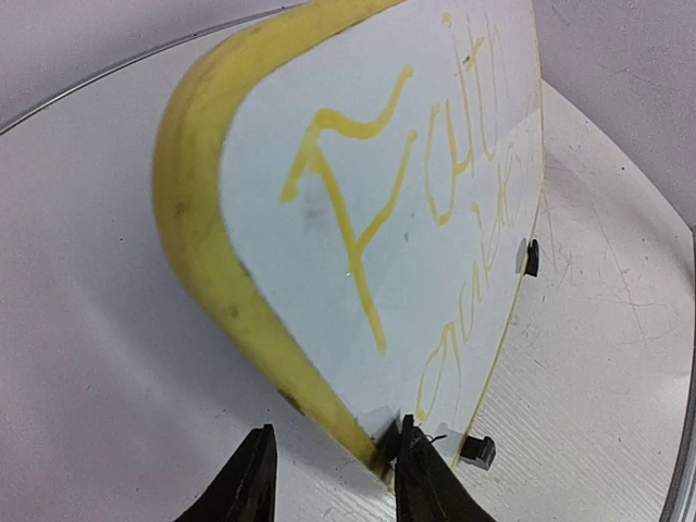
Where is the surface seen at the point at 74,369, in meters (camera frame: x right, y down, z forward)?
(-0.158, 0.069, 0.175)

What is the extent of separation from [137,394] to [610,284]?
42.6cm

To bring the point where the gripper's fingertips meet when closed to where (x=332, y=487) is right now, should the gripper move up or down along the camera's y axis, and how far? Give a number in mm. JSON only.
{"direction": "down", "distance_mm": 80}

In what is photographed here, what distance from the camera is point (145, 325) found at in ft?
0.658

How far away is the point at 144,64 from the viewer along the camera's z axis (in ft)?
1.033

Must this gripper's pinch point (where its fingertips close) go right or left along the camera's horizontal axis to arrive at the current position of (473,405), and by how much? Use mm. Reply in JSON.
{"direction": "right", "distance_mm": 89}

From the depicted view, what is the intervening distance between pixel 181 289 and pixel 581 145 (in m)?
0.536

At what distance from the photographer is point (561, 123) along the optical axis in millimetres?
456

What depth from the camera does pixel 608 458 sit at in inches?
8.69

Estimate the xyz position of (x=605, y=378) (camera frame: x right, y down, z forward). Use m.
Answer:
(0.237, 0.111, 0.258)

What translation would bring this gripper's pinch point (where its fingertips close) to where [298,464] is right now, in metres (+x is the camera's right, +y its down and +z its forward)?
(-0.023, 0.066, 0.090)

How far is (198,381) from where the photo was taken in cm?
19.3

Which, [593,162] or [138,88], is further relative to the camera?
[593,162]

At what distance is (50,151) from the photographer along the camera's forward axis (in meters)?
0.241

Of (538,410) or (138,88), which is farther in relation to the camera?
(138,88)

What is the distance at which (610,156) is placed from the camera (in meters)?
0.462

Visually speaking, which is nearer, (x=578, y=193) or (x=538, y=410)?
(x=538, y=410)

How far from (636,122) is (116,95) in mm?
750

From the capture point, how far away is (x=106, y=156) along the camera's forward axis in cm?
25.2

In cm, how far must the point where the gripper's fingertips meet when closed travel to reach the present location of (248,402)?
11.8

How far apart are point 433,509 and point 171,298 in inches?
7.70

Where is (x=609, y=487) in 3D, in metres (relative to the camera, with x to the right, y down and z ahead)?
(0.225, 0.194, 0.207)

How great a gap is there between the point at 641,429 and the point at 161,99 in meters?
0.546

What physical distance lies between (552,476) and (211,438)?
23.7 centimetres

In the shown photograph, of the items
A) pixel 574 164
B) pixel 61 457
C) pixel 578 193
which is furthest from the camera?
pixel 574 164

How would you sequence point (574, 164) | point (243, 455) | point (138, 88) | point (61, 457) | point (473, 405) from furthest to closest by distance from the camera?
point (574, 164) > point (138, 88) > point (473, 405) > point (61, 457) > point (243, 455)

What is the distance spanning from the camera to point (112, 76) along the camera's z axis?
0.980 feet
